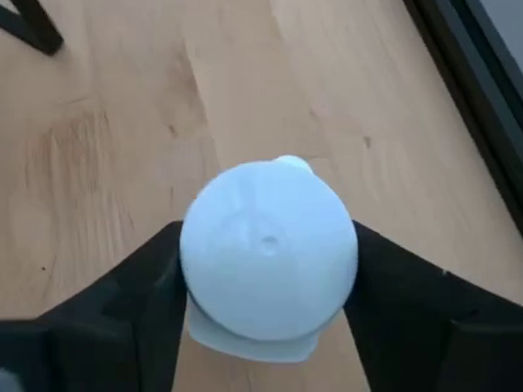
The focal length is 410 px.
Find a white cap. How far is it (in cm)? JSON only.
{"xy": [269, 251], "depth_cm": 8.3}
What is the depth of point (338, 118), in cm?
18.9
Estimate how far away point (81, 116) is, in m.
0.194
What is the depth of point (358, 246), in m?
0.088
